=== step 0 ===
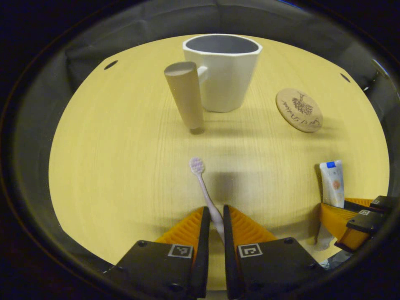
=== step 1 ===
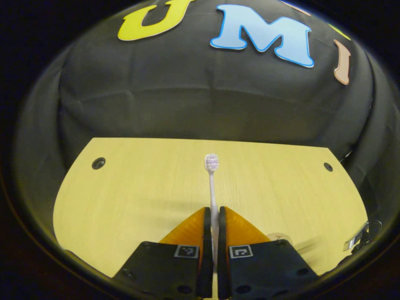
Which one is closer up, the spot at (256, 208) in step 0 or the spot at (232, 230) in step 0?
the spot at (232, 230) in step 0
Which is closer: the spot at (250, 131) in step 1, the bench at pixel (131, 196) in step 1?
the bench at pixel (131, 196) in step 1
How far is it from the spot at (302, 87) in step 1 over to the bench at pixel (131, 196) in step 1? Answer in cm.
66.8 cm
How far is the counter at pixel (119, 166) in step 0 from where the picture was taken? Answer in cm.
17.2 cm
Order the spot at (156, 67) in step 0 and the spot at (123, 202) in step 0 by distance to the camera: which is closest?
the spot at (123, 202) in step 0
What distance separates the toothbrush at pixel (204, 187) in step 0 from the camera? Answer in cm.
15.0 cm
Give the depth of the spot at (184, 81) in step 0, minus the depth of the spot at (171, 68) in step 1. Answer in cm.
-25.4 cm
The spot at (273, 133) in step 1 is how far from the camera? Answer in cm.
46.9 cm
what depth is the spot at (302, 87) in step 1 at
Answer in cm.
32.1 cm
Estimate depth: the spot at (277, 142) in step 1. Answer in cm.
49.6 cm
